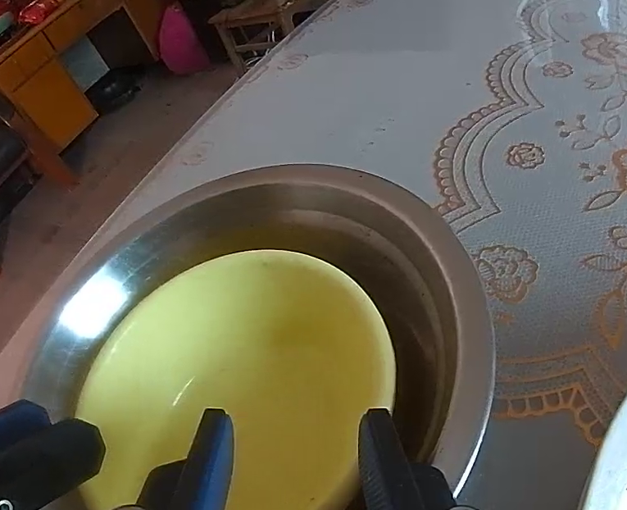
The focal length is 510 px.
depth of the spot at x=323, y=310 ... 17.3 centimetres
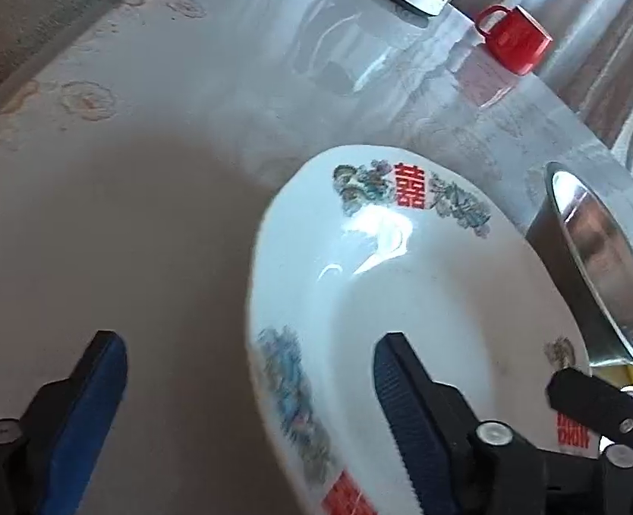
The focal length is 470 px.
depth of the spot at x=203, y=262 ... 15.6 centimetres
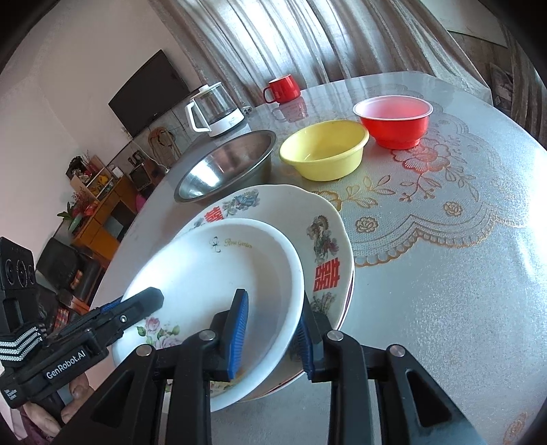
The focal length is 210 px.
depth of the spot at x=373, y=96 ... 36.1 centimetres
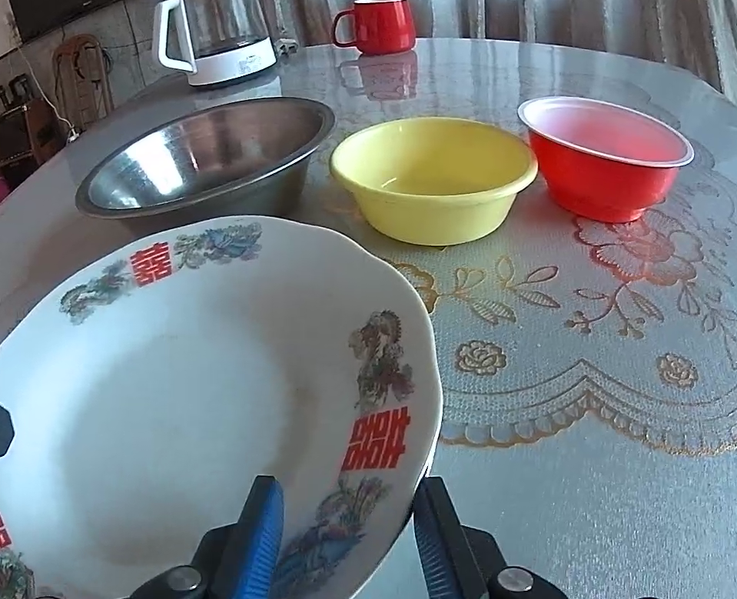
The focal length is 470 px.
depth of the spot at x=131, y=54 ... 174.0 centimetres
